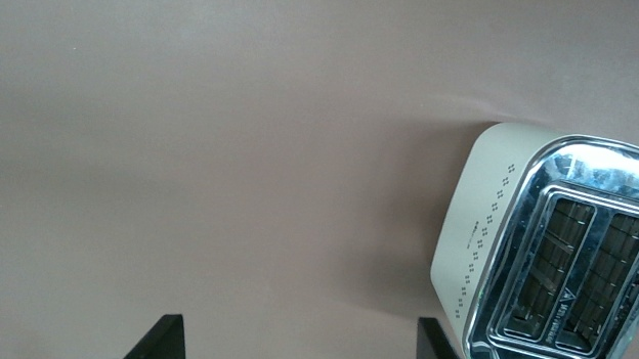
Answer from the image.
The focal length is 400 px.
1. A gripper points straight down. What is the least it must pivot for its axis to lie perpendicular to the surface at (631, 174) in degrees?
approximately 2 degrees
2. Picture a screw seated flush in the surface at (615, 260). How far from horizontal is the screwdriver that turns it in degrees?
approximately 15 degrees
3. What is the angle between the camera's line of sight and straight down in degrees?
approximately 12 degrees
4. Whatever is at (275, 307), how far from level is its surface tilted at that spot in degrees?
approximately 0 degrees
